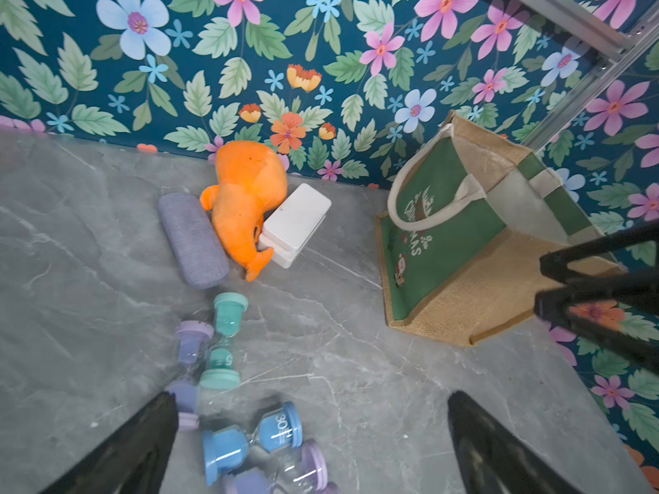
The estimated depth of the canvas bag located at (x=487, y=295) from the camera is 38.2 centimetres.
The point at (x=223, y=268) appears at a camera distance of 37.2 centimetres.
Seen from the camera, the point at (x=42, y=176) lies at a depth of 37.4 centimetres.
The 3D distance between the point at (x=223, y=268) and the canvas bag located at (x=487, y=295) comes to 35.8 centimetres.
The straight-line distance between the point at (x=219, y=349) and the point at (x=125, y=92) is 40.2 centimetres.
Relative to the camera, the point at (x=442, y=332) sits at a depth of 44.9 centimetres.
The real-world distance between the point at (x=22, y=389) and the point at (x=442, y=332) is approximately 51.5 centimetres.
